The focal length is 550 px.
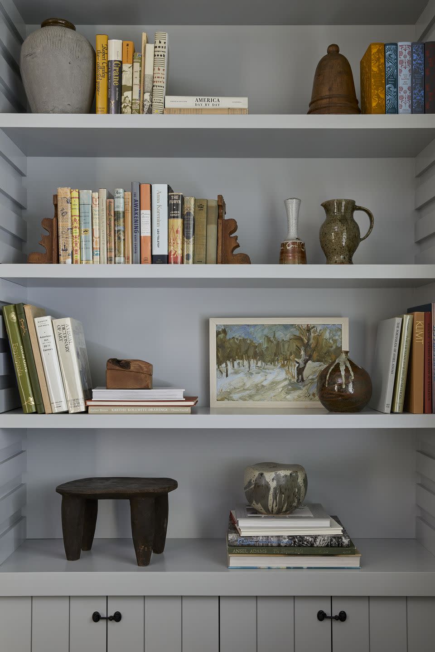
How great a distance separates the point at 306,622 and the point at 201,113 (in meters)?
1.44

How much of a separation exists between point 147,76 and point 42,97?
0.31m

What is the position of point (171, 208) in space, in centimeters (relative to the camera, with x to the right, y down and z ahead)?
(-13, -33, 158)

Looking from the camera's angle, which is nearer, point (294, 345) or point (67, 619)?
point (67, 619)

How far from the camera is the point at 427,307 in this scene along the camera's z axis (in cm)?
157

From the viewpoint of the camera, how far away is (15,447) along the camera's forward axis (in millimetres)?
1719

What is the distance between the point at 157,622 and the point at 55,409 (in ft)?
2.13

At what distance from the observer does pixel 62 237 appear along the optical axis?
1576 mm

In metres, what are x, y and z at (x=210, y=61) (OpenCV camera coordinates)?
(-0.02, -0.88, 1.84)

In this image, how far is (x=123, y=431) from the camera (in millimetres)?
1813

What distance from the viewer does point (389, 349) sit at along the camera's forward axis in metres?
1.61

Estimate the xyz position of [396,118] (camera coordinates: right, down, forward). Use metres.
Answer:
(0.50, -0.59, 1.56)

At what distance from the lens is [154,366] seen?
1.82 meters

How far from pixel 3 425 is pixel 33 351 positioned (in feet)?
0.73

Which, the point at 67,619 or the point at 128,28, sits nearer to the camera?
the point at 67,619

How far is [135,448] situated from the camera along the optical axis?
5.93 ft

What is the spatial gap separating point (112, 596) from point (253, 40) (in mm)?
1777

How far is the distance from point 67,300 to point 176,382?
45cm

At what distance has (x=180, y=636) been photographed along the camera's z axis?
1513mm

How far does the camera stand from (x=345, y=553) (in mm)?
1514
